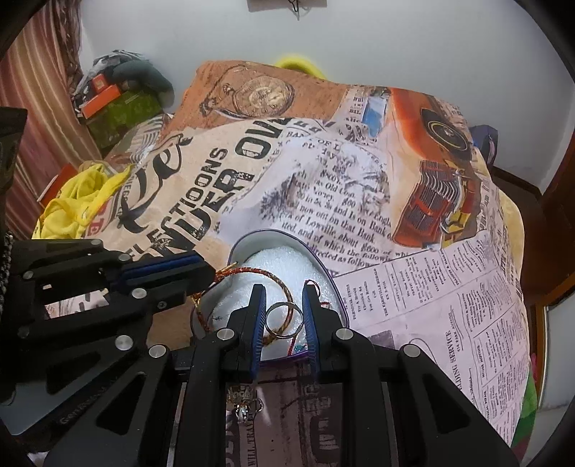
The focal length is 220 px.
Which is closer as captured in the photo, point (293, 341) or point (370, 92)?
point (293, 341)

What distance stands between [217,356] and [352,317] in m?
0.114

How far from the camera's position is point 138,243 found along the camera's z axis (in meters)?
0.190

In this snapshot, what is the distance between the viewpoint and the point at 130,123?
1082 millimetres

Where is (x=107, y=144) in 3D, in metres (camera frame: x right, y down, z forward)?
(-1.265, -0.677, 1.150)

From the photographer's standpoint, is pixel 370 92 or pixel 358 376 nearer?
pixel 358 376

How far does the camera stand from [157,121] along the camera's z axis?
0.778 meters

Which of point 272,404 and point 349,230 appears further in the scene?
point 349,230

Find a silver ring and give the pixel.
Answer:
[282,320]

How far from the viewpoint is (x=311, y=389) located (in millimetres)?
120

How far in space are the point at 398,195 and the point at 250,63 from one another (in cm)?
54.8

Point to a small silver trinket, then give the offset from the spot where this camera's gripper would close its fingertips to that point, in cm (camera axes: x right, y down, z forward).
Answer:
(245, 399), offset (-2.4, 7.2, -1.0)

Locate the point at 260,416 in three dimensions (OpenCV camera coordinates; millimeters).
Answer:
(-13, 116, 110)

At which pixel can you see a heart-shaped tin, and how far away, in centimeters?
[252, 240], 16.9 centimeters

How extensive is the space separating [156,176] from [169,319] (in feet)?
0.598

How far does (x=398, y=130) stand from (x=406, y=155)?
0.084 metres

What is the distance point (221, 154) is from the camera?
0.788 feet

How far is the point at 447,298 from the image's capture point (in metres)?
0.138

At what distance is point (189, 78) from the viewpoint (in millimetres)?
1115

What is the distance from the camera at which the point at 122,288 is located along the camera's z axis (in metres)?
0.085
